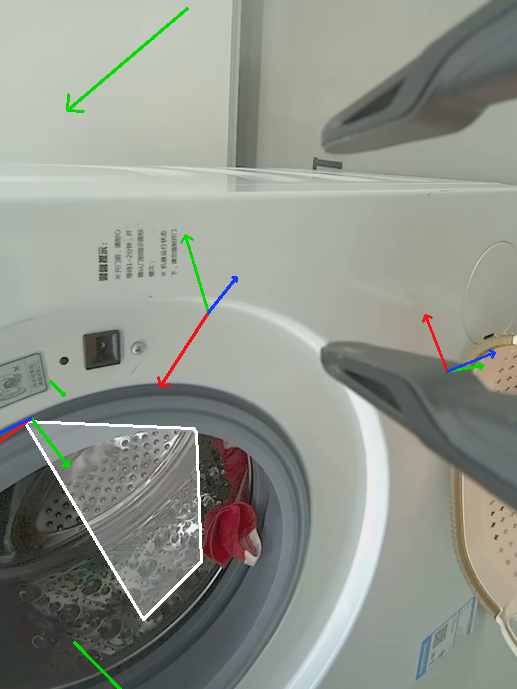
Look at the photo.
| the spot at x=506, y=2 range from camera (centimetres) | 6 |
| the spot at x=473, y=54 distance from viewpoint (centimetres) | 6 |
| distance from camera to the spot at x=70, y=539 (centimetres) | 80 |
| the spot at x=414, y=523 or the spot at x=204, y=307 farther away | spot at x=414, y=523 |
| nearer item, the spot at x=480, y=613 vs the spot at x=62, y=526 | spot at x=480, y=613 |
